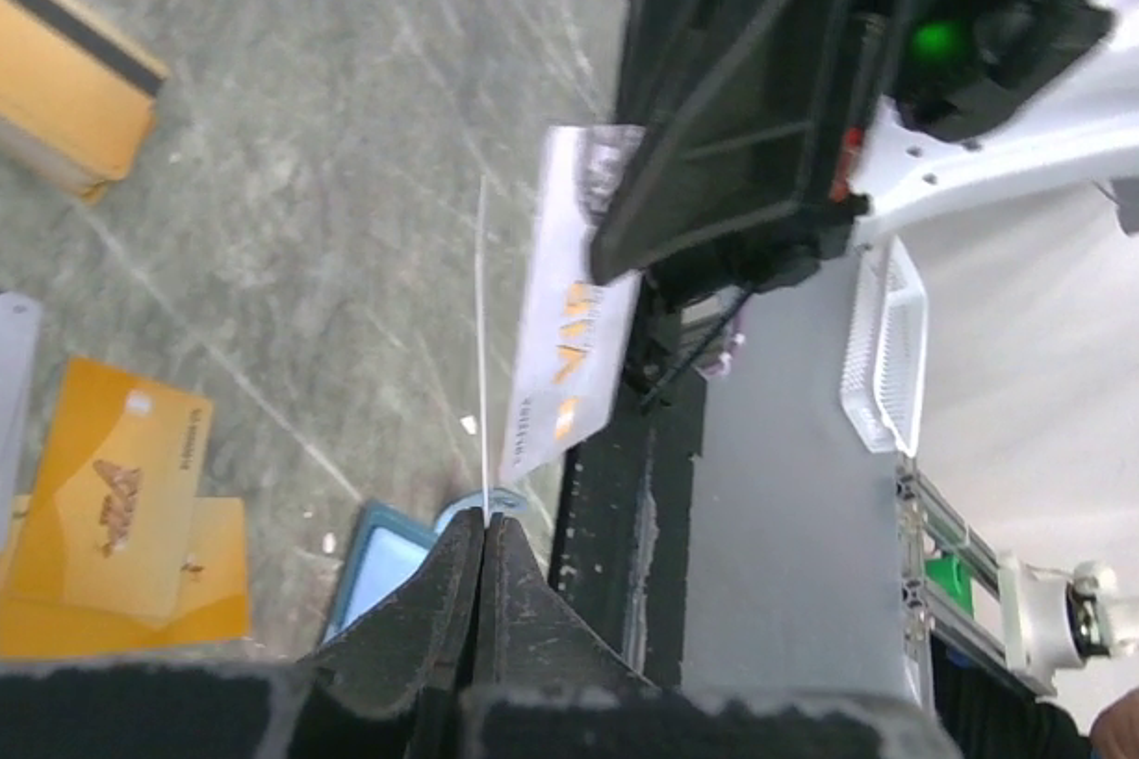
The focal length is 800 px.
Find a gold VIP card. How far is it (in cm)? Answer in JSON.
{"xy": [102, 535], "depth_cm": 27.6}
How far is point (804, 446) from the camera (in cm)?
71.2
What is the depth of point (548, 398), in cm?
20.1
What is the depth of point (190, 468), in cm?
30.5
